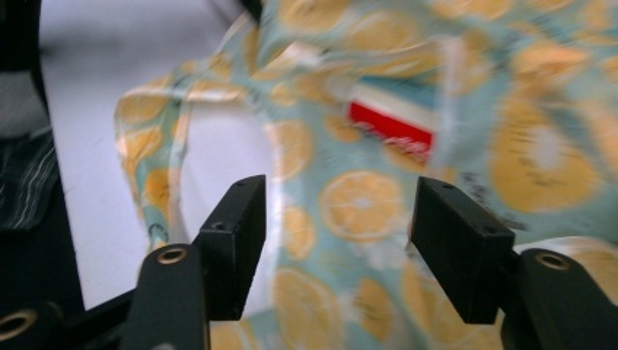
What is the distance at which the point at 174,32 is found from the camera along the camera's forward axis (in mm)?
309

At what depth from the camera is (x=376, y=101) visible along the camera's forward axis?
226mm

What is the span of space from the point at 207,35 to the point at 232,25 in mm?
25

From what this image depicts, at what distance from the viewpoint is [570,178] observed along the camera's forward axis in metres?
0.176

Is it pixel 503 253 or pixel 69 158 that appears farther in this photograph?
pixel 69 158

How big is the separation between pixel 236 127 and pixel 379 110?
0.104 meters

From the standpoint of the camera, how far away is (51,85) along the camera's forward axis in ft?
0.939

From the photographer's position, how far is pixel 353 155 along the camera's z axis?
207mm

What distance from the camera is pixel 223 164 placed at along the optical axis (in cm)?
21.8

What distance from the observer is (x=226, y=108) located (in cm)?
24.6

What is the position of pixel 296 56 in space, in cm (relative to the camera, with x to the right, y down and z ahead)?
(-0.9, -9.3, 24.9)

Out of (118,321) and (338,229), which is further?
(338,229)

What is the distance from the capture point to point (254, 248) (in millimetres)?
90

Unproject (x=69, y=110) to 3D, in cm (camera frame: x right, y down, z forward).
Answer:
(-20.2, -5.5, 26.5)

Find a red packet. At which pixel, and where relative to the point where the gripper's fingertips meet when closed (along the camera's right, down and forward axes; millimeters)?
[394,124], offset (49, -40, 101)

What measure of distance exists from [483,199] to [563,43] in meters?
0.156
